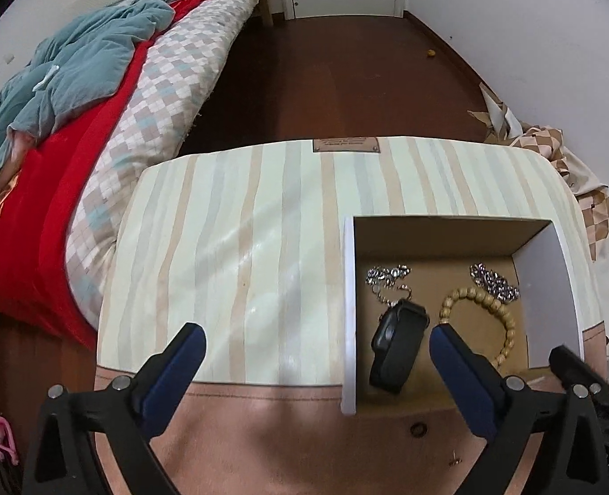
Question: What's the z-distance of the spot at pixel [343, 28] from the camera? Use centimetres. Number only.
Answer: 137.7

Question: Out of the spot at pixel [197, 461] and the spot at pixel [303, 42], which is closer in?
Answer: spot at pixel [197, 461]

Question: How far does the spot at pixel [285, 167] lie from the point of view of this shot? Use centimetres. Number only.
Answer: 27.8

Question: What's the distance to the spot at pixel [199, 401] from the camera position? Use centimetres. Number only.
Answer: 18.7

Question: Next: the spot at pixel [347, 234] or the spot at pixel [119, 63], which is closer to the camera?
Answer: spot at pixel [347, 234]

